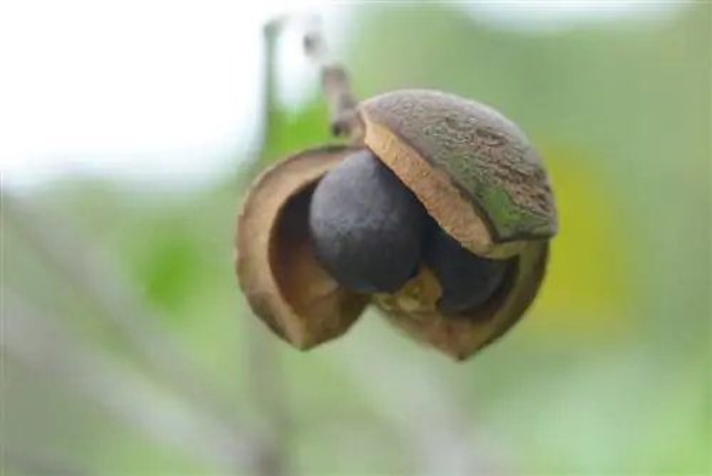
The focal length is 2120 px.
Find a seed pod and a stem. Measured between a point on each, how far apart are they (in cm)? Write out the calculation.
Seed pod: at (452, 258), depth ≈ 20.9 cm
Stem: at (335, 87), depth ≈ 22.4 cm
Offset in the image plane ≈ 2.1 cm
Depth offset = 22.4 - 20.9 = 1.5 cm
Total distance = √(offset in the image plane² + depth offset²) = √(2.1² + 1.5²) = 2.6 cm
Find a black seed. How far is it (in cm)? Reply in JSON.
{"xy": [366, 225], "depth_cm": 20.7}
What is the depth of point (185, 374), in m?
0.284
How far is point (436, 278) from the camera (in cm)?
21.2
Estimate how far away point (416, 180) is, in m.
0.200
